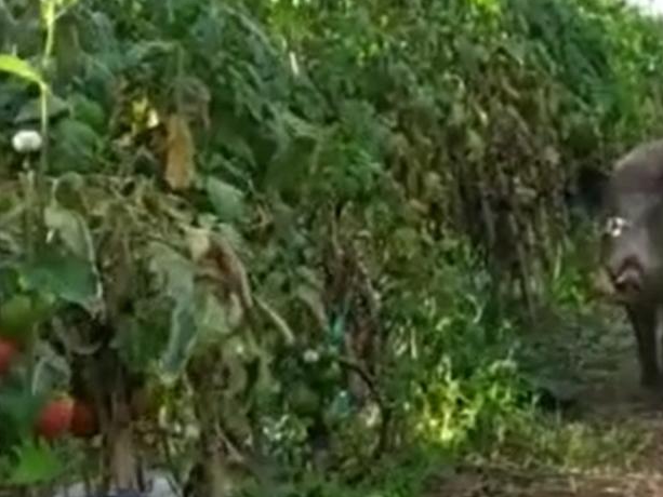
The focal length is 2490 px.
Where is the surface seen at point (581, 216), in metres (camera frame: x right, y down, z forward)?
(0.91, -0.12, 9.07)

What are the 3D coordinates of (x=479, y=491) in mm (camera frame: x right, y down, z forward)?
(377, 618, 6319)

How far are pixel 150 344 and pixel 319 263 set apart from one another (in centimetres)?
201

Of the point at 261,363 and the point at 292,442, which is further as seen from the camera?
the point at 292,442

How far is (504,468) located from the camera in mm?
6587

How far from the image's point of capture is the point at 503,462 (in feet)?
22.0

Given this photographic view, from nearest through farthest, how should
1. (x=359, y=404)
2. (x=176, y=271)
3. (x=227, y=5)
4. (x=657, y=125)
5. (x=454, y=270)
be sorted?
(x=176, y=271) < (x=227, y=5) < (x=359, y=404) < (x=454, y=270) < (x=657, y=125)

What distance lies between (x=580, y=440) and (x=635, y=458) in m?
0.17

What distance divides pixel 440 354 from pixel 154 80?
9.67ft

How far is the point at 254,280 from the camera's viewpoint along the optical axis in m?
4.39

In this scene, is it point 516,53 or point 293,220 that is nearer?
point 293,220

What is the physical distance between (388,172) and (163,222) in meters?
2.98

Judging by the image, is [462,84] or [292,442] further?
[462,84]

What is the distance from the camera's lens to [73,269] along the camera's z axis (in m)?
3.28

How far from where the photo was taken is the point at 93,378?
12.2ft

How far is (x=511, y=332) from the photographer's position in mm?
8148

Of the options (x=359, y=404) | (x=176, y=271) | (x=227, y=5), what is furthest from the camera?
(x=359, y=404)

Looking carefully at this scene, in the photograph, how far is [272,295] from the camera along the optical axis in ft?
14.9

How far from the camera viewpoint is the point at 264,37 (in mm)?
4698

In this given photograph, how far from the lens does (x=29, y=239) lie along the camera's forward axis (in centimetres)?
329

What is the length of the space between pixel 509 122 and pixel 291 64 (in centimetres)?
278

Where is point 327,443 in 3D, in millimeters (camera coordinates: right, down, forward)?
(-10, 446, 5685)

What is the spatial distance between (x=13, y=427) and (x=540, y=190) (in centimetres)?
506
